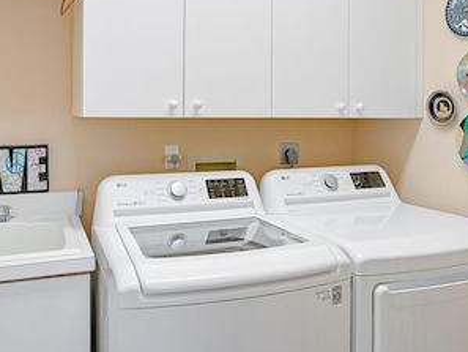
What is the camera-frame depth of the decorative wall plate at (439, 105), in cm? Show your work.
Edges: (441, 90), (441, 125)
Actual size parallel to the image plane ≈ 15.2 cm
Apparent size = 125 − 90 = 35 px
Focal length ≈ 450 px
Distance = focal length × actual size / apparent size = 450 × 15.2 / 35 = 195.4 cm
